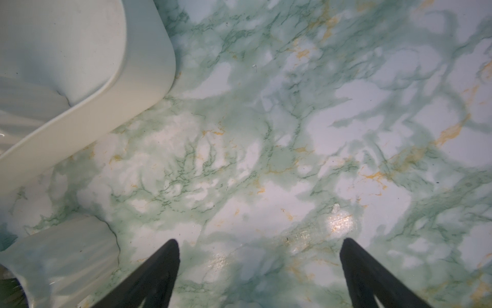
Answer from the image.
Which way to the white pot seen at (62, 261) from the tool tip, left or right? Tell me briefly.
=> Looks like left.
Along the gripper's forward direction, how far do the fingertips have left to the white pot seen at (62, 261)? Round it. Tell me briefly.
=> Approximately 5cm.
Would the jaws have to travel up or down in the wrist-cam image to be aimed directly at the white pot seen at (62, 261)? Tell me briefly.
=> Down, in the camera frame.
